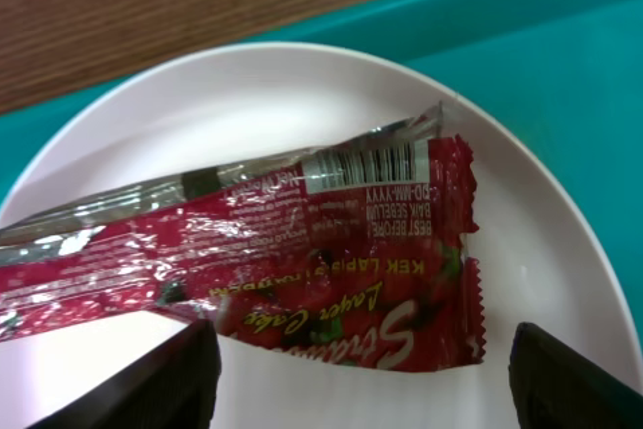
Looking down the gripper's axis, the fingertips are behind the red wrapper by 2.4 centimetres.
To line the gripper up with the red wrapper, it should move 1.2 centimetres left and 0.9 centimetres up.
